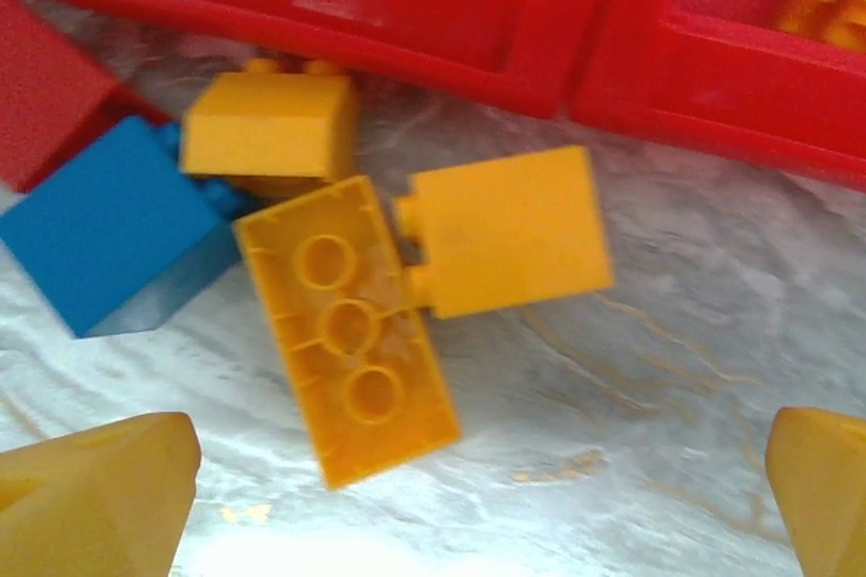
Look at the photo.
[request] how much to move the arm left or right and up or down so it lines up with the blue brick
(in inches) No need to be exact.
[reply] Move 3 in to the left and 1 in up.
[request] You're trying to reach the overturned orange plate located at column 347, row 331. Move left or right?
[reply] That's left.
[request] From where this photo was taken, how far away is the blue brick in inches? No need to be exact.
[reply] Close to 5 in.
[request] So how far away from us is the overturned orange plate in this picture in inches? No need to be exact.
[reply] It's about 5 in away.
